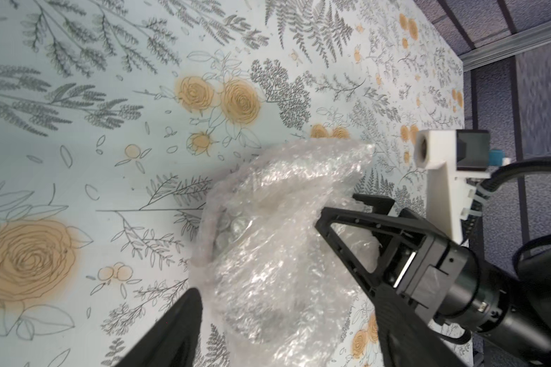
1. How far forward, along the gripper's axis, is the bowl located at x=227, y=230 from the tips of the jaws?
4.5 centimetres
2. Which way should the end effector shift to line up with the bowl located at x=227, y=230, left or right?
Left
